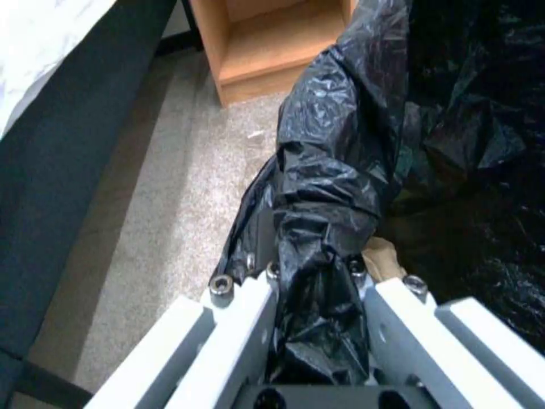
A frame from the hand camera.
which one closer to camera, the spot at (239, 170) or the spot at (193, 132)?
The spot at (239, 170)
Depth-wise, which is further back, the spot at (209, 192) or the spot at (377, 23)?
The spot at (209, 192)
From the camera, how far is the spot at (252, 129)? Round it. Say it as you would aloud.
Seventy-seven centimetres
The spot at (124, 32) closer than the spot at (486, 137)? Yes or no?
No
